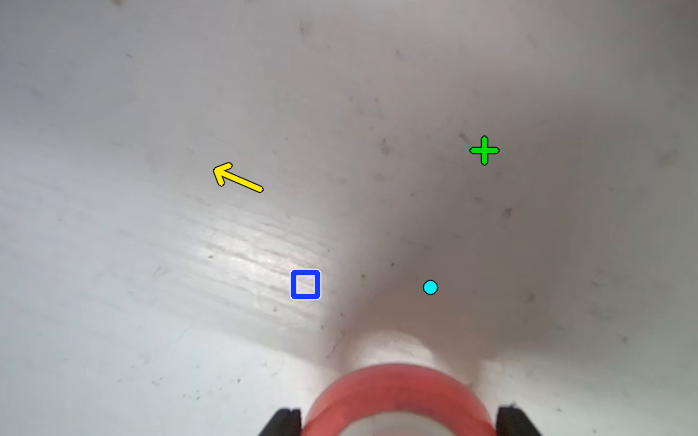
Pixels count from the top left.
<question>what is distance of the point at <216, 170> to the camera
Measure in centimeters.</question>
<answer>9.7 centimeters</answer>
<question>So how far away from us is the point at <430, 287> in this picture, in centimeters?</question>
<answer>10.0 centimeters</answer>
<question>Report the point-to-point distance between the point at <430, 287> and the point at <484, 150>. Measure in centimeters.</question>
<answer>3.8 centimeters</answer>
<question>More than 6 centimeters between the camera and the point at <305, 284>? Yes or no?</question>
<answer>yes</answer>
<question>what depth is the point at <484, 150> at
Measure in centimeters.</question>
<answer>8.7 centimeters</answer>
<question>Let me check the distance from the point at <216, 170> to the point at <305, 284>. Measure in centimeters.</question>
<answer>3.6 centimeters</answer>
